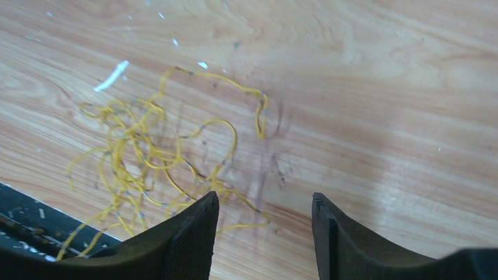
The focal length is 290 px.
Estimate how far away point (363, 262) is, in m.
0.066
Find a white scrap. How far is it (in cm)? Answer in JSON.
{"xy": [122, 65], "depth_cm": 20.5}
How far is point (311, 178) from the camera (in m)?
0.178
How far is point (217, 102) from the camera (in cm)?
19.0
